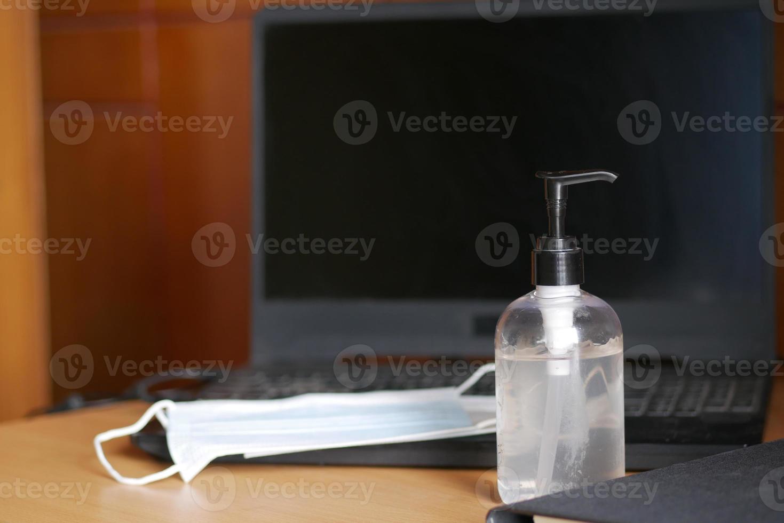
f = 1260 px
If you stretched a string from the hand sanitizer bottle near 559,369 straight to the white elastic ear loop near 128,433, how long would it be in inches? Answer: 10.7 inches
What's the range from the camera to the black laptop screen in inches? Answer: 35.6 inches
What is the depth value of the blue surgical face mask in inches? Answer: 29.1 inches
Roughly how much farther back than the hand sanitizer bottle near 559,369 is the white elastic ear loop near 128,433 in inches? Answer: 5.0 inches
